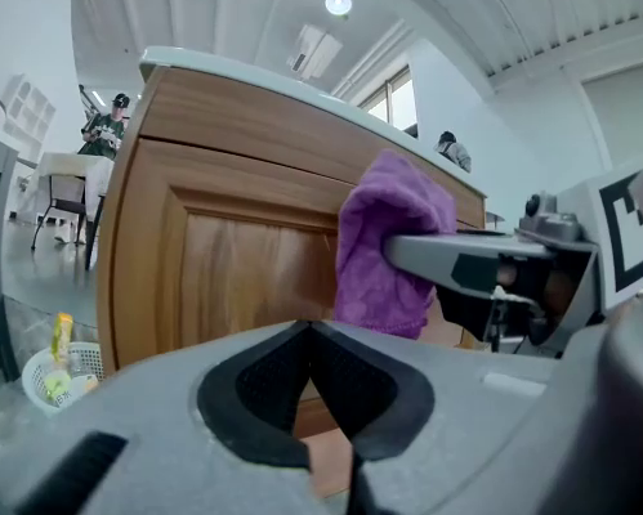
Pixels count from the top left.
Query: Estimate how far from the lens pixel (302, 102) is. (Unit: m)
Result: Its depth is about 0.15 m.
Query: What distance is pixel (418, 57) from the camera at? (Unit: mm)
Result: The depth is 2324 mm.
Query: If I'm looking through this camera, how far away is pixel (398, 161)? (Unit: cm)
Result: It's roughly 13 cm from the lens.
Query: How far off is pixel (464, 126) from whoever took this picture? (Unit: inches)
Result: 78 in.
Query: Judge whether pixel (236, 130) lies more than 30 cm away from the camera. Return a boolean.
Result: False
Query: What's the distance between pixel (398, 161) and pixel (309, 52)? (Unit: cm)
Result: I get 567 cm.
